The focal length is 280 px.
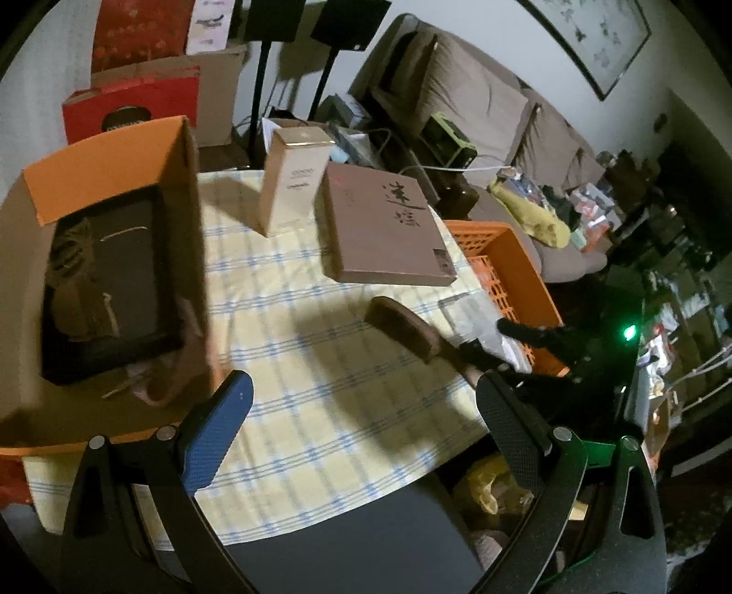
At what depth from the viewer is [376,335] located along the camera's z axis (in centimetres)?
27.6

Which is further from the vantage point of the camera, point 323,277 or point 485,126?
point 485,126

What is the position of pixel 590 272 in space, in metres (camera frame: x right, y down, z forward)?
(1.455, -0.145, 1.375)

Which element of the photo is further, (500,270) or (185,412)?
(500,270)

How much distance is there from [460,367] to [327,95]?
1.109 metres

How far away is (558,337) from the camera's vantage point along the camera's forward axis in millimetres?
214

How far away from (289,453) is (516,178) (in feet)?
3.977

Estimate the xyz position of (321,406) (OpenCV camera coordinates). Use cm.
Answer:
(-3.5, 9.3, 22.0)

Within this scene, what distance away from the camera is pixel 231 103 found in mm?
504

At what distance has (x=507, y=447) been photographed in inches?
3.06

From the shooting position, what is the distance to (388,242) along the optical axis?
320mm

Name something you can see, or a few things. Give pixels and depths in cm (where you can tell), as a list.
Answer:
- black tray (128, 283): 18.5 cm
- orange cardboard box (105, 165)
- comb (407, 326): 29.2 cm

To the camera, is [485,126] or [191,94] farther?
[485,126]

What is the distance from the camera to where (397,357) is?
27.2cm

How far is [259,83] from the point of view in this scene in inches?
24.61

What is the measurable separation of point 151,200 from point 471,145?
60.7 centimetres

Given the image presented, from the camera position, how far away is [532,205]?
938 mm

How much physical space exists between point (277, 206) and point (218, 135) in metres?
0.524
